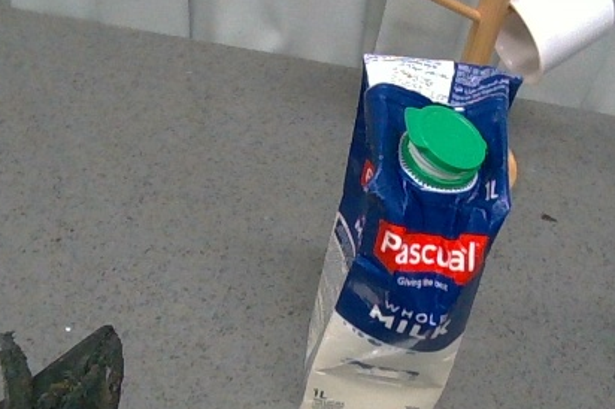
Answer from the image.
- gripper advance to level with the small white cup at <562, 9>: 370 mm
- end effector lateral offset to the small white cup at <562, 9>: right 169 mm
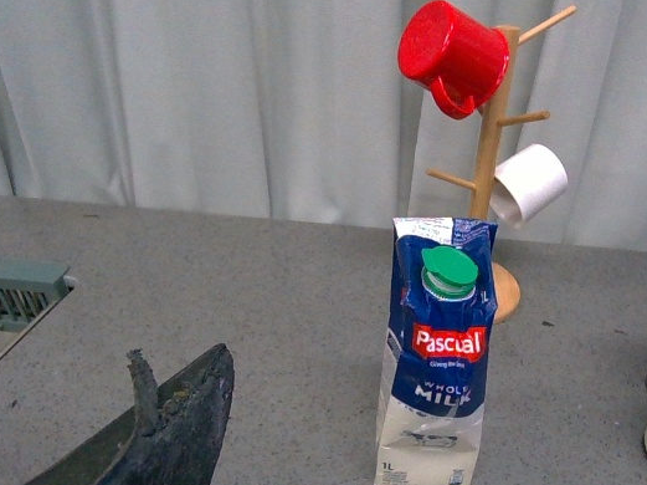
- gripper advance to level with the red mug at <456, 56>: 349 mm
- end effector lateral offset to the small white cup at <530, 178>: right 134 mm
